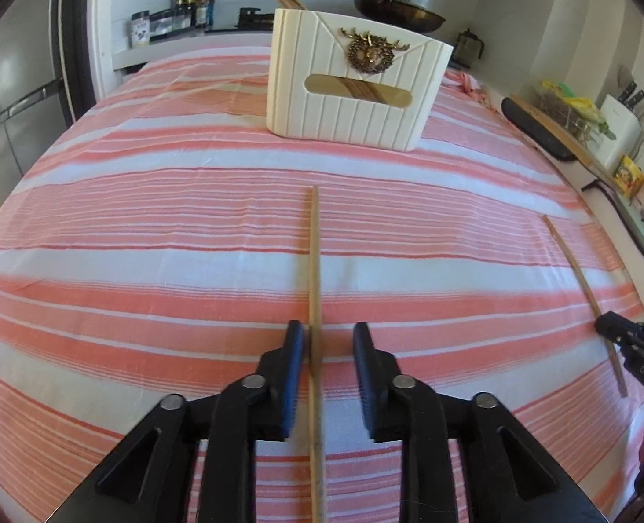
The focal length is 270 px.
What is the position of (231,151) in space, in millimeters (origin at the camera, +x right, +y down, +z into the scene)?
(-77, -93, 209)

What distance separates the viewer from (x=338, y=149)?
23.1cm

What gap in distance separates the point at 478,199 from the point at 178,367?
10.67 inches

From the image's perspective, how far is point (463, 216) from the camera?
205 mm

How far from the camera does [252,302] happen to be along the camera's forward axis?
0.437ft

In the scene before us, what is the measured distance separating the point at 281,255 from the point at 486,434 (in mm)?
131

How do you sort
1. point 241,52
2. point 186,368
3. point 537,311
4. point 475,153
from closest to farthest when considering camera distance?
point 186,368, point 537,311, point 475,153, point 241,52

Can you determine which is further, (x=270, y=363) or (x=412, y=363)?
(x=412, y=363)

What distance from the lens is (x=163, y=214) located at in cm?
15.9

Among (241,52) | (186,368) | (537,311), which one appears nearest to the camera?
(186,368)

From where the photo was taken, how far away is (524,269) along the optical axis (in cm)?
18.0

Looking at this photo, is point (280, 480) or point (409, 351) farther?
point (409, 351)

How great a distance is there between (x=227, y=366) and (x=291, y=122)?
0.686 feet

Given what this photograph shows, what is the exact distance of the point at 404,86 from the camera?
19.6cm

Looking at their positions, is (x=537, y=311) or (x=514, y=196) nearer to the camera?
(x=537, y=311)

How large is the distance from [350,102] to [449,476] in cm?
25.3

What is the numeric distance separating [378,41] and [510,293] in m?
0.220

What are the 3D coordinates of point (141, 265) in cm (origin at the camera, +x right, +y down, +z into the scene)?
(-10.5, 0.3, 13.4)

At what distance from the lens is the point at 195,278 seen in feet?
0.444

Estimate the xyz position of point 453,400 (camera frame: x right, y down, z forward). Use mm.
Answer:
(41, 43, 69)

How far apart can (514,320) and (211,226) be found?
209mm

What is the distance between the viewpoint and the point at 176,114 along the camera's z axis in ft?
0.809

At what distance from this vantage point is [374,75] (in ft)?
0.618
